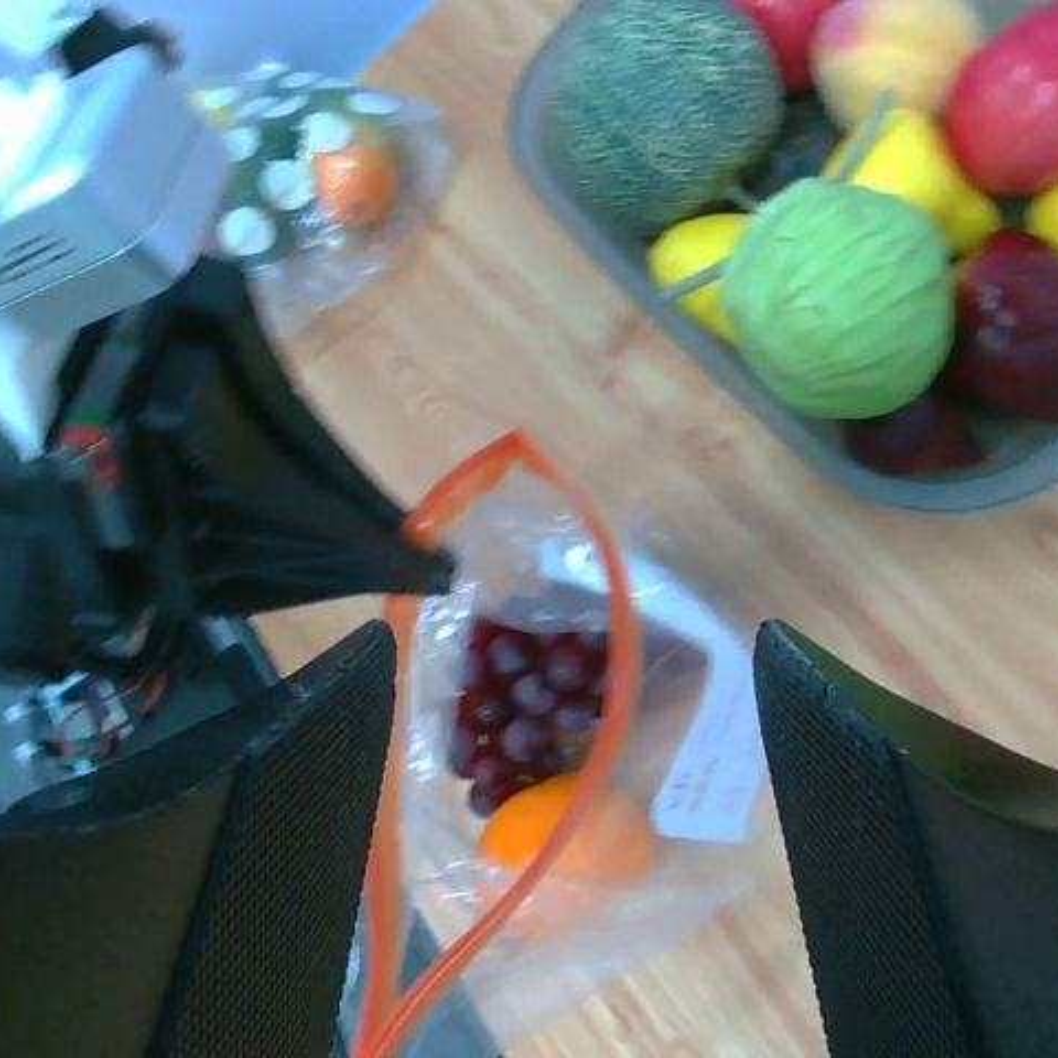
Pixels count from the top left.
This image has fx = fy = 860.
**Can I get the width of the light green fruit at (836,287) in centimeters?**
9.1 centimeters

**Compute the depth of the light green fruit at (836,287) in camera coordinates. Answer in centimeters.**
31.2 centimeters

